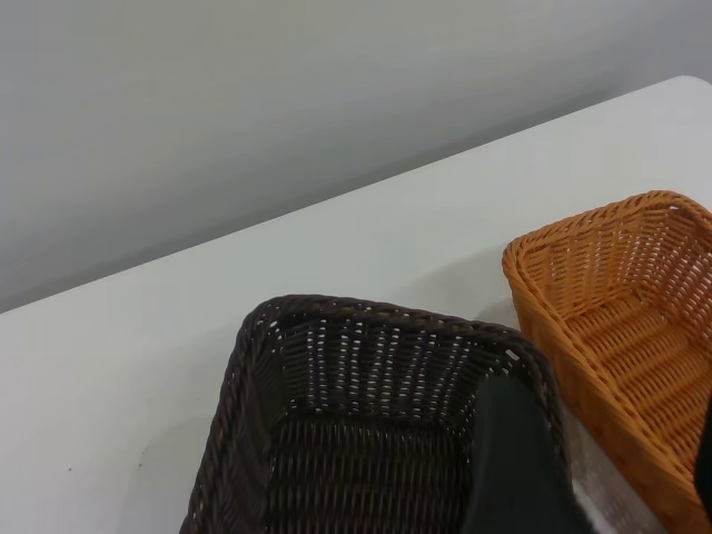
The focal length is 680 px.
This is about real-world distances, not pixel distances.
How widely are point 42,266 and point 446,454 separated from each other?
450 mm

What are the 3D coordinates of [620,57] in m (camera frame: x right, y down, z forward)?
(0.327, -0.279, 0.877)

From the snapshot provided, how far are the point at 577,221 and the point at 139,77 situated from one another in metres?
0.39

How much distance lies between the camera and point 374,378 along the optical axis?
1.678 feet

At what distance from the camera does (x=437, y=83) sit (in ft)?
2.49

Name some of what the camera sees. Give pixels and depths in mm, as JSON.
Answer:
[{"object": "brown basket", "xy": [623, 323], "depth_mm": 607}, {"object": "grey wall", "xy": [278, 110], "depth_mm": 684}]

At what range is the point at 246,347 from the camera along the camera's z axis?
0.45 metres

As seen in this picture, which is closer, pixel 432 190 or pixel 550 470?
pixel 550 470

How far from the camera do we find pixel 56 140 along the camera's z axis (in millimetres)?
597

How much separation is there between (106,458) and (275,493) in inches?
5.05

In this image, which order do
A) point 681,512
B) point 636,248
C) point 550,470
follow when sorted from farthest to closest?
point 636,248, point 681,512, point 550,470

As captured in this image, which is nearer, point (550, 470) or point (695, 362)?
point (550, 470)

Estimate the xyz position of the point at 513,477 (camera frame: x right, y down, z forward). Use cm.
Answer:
(2.0, 2.7, 9.0)

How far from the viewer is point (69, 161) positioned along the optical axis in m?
0.62

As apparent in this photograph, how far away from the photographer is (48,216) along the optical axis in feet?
2.15

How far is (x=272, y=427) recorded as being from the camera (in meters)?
0.51

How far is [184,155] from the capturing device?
0.67m

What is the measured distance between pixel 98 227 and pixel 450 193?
36.9cm
